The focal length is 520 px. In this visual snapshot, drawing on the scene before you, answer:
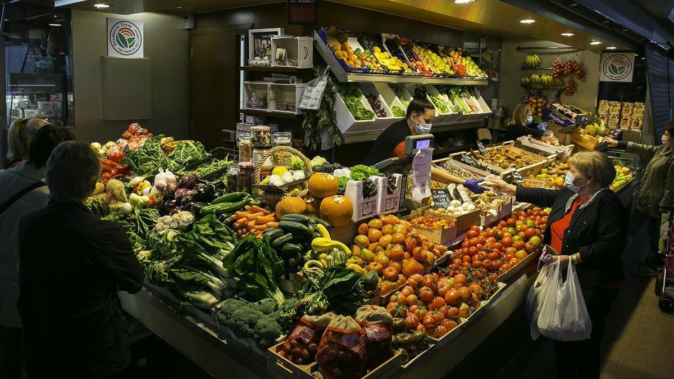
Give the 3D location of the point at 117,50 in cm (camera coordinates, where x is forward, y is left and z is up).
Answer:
(738, 314, 198)

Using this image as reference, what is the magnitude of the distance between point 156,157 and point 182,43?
149 inches

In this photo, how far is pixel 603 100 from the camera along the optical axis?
1054cm

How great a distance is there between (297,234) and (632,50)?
9.65m

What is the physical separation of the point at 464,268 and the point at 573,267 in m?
0.75

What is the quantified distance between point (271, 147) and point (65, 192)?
2.14 m

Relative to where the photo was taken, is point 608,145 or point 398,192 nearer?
point 398,192

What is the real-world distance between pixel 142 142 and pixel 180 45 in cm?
301

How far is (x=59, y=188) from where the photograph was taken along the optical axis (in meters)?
2.24

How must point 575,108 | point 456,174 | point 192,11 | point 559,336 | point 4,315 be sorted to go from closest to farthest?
point 4,315 < point 559,336 < point 456,174 < point 192,11 < point 575,108

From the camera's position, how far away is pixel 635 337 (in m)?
4.78

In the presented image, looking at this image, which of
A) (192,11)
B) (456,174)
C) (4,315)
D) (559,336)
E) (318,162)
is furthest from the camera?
(192,11)

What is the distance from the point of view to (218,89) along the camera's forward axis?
771 centimetres

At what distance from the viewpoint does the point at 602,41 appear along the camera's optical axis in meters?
8.34

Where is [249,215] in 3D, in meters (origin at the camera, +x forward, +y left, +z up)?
(3.41, 0.58, -0.17)

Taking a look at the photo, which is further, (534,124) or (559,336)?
(534,124)

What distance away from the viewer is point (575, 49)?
417 inches

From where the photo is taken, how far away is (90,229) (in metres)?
2.20

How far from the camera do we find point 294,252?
291 cm

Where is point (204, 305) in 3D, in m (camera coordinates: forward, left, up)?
(2.81, 0.72, -0.63)

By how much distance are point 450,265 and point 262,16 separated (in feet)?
15.3

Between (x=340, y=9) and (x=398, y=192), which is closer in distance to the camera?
(x=398, y=192)

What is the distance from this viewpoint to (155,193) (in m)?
4.23
